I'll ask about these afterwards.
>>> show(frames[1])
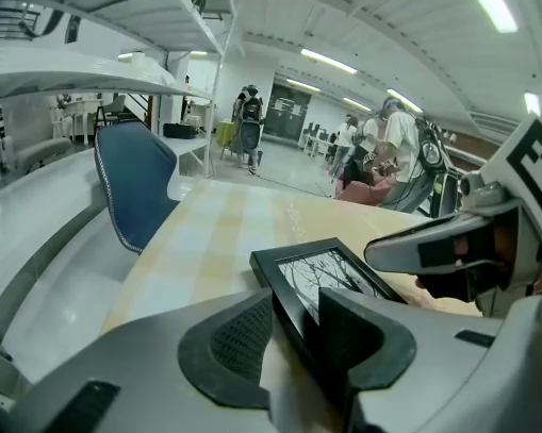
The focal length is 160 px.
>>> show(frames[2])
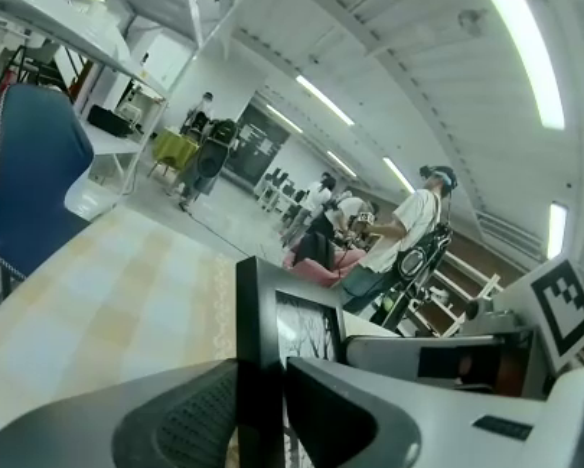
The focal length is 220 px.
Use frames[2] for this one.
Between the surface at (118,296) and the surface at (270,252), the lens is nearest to the surface at (118,296).
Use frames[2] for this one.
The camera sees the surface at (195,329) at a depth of 0.6 feet.
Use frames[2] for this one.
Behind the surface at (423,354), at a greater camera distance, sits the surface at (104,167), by 5.9 feet.
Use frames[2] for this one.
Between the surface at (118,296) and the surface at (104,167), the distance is 9.0 feet.
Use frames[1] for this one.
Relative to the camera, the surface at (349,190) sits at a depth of 4.6 feet.
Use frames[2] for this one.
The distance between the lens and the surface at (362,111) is 12.4 feet.
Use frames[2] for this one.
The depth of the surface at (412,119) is 9.7 feet.
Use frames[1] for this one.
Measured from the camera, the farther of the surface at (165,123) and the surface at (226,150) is the surface at (226,150).
